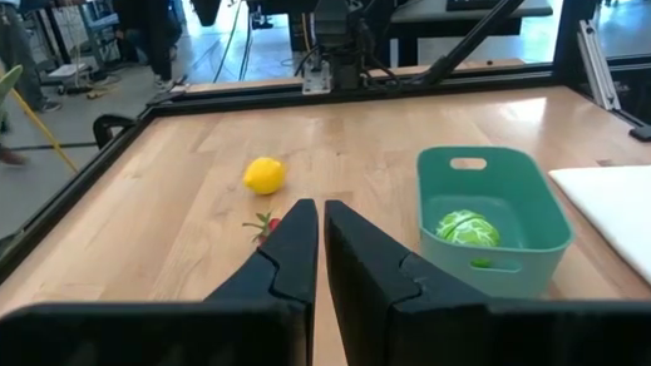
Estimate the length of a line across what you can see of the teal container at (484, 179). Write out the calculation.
True span ≈ 12.7 cm
Opposite edges: (419, 222), (567, 222)
Span in pixels = 567 - 419 = 148 px
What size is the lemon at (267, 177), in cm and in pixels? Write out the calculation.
True span ≈ 4.5 cm
Opposite edges: (247, 167), (282, 184)
Span in pixels = √((282 - 247)² + (184 - 167)²) = 39 px
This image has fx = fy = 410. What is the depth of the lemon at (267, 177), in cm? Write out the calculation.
Distance = focal length · true span / span in pixels = 410 · 4.5 / 39 = 47.3 cm
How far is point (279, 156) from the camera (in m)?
0.563
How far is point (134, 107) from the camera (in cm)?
327.2
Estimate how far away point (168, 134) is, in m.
0.672
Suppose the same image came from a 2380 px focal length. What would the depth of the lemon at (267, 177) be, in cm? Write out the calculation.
Distance = focal length · true span / span in pixels = 2380 · 4.5 / 39 = 274.6 cm
